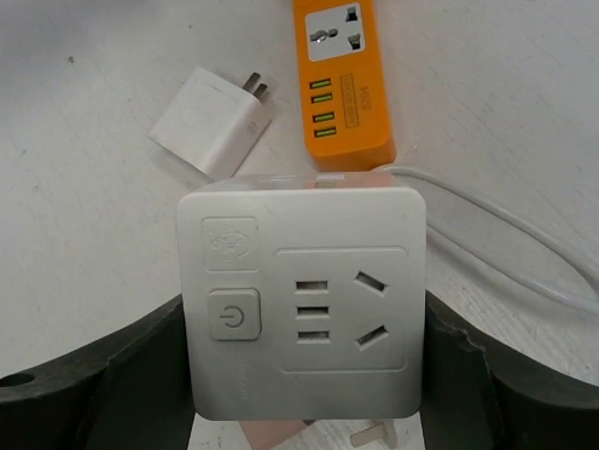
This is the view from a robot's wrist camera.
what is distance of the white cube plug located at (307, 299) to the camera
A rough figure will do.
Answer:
about 11 cm
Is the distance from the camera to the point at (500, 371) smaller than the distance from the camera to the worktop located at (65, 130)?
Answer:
yes
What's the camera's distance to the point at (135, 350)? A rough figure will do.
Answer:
about 9 cm
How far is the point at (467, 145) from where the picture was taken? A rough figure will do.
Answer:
about 27 cm
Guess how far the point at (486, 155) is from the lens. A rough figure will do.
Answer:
about 27 cm
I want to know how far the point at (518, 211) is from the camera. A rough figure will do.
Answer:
about 25 cm
